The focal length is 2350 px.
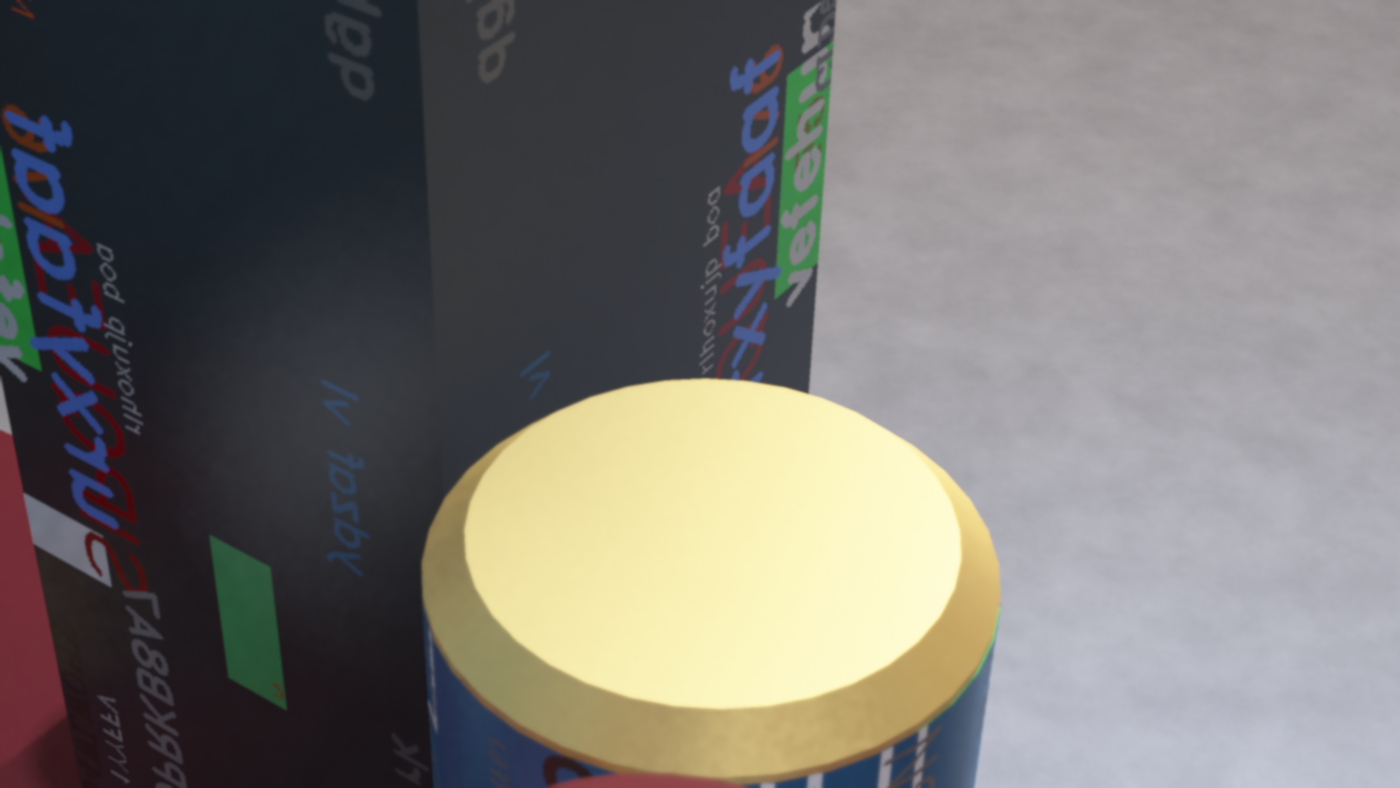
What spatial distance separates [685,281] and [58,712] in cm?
16.0

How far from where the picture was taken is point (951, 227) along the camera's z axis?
1987 mm

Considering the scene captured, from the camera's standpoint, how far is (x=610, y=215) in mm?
250

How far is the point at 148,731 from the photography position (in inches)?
12.09

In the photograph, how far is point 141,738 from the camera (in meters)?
0.309

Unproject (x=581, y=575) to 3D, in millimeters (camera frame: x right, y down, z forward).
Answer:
(-10, 16, 208)

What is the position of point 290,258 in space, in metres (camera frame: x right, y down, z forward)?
(-0.041, -0.014, 0.237)

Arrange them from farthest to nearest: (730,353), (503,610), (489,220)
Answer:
1. (730,353)
2. (489,220)
3. (503,610)

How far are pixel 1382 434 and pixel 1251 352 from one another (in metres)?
0.129

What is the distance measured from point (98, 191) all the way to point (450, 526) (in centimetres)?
6.5

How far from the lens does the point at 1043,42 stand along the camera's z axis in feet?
7.355

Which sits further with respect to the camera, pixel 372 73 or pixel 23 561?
pixel 23 561

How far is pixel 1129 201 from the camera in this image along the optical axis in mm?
2026

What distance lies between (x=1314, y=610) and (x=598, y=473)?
4.844 feet

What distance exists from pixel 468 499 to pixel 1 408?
1.623 m

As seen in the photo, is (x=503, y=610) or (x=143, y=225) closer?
(x=503, y=610)

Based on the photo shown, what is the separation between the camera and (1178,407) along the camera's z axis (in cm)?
179.9

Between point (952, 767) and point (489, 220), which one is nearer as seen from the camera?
point (952, 767)

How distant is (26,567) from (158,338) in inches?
6.28

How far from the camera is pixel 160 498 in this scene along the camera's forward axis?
0.276 metres

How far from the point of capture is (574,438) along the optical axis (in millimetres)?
223

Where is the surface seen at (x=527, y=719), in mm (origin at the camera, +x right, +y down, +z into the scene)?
(-15, 28, 199)

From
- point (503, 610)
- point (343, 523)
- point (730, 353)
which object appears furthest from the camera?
point (730, 353)
